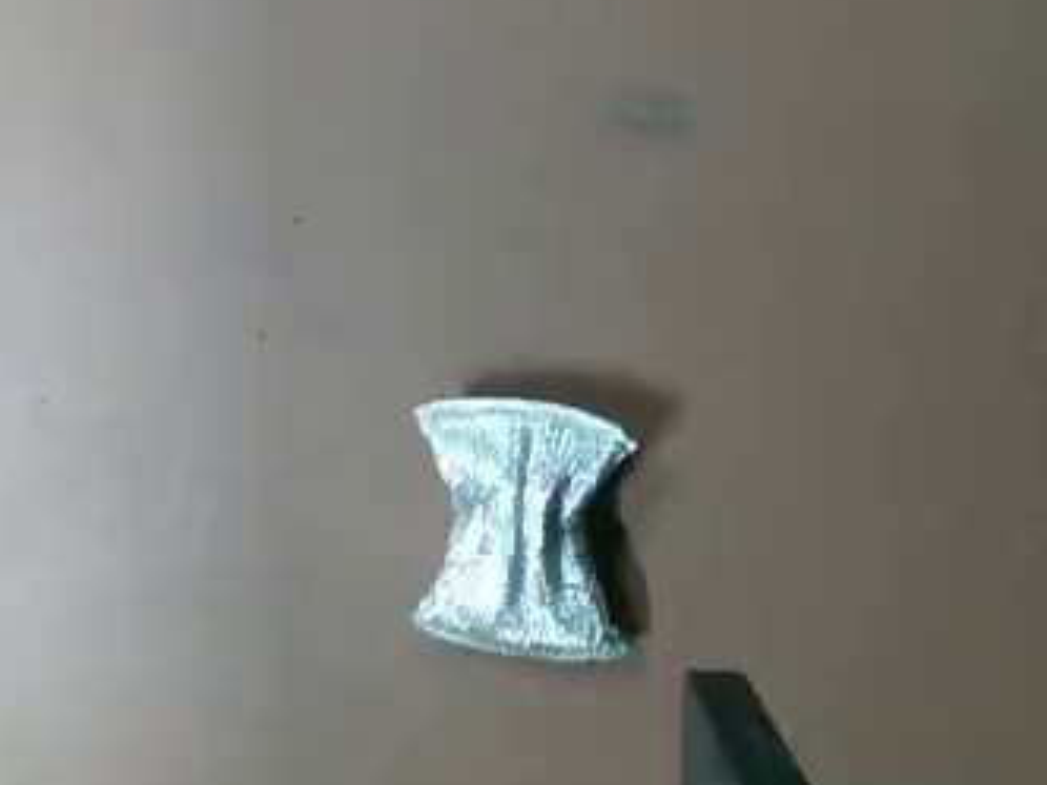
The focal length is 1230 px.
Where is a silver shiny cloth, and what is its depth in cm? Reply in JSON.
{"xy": [525, 465], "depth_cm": 52.3}
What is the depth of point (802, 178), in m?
0.505
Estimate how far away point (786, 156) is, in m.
0.506
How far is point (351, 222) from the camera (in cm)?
54.5
